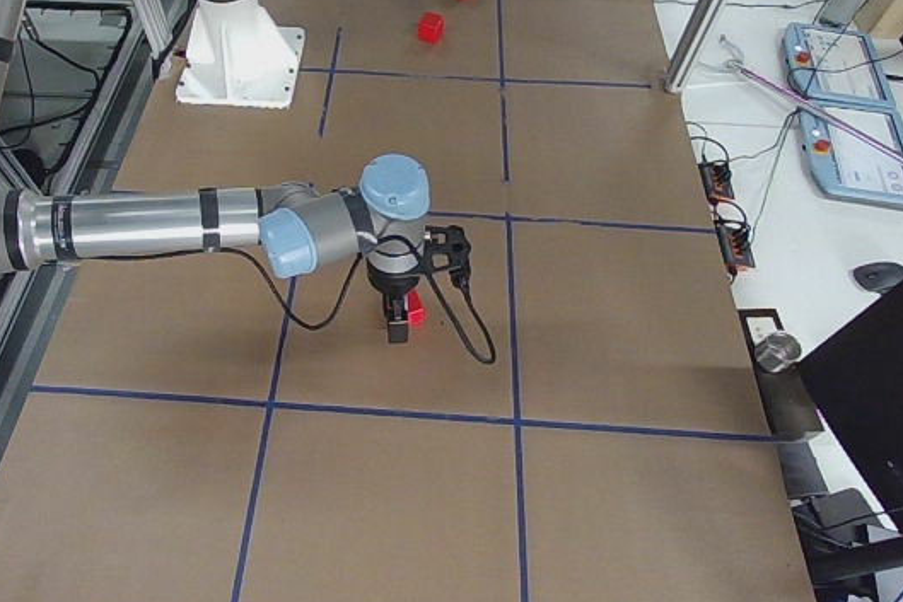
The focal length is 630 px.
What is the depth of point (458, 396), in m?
1.03
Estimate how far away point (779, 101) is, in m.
1.58
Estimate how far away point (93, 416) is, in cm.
101.2
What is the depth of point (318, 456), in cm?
97.7
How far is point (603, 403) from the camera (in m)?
1.03
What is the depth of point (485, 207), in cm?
125.8
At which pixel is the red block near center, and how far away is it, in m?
(431, 26), 1.518 m
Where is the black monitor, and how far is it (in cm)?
(874, 384), 85.8 cm
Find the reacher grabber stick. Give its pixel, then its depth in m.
(736, 63), 1.645 m
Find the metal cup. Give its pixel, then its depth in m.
(775, 352), 1.086 m
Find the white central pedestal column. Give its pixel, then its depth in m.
(236, 55), 1.374 m
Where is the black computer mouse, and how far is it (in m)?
(878, 277), 1.257 m
